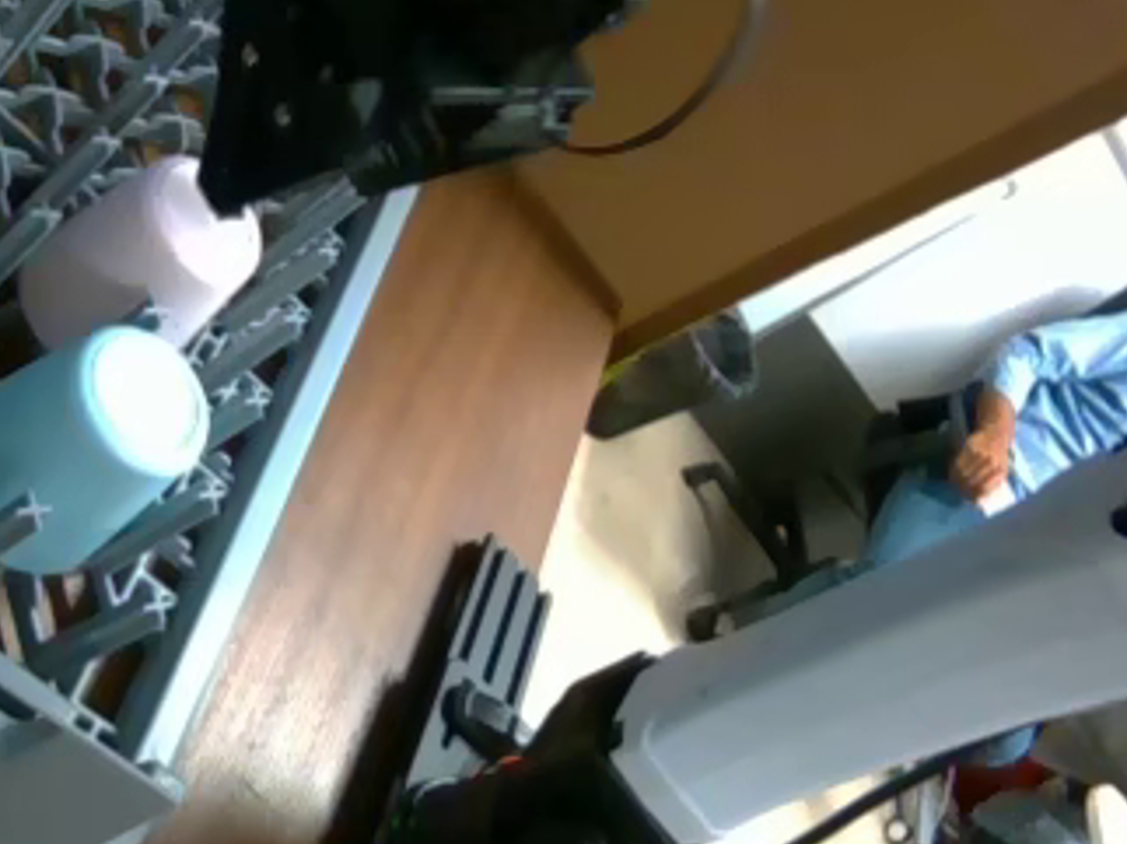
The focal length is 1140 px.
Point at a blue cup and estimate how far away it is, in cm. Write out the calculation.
Location: (85, 432)
Endpoints: (14, 376), (130, 516)
Span in the image = √((130 - 14)² + (516 - 376)²) = 182 px
Real span ≈ 6.3 cm
Depth = focal length · real span / span in the image = 1140 · 6.3 / 182 = 39.5 cm
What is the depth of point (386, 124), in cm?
33.4
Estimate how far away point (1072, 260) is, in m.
2.39
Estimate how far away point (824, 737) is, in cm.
38.7
